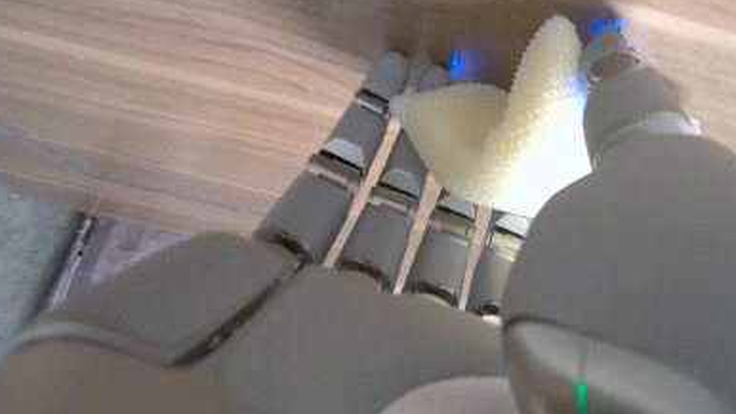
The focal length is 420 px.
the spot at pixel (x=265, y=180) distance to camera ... 14.8 inches
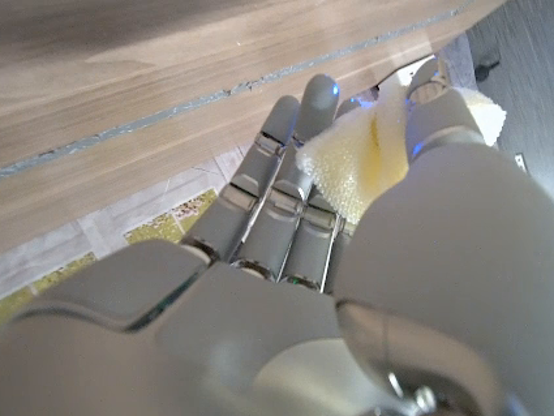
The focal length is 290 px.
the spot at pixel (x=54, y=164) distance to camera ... 9.7 inches
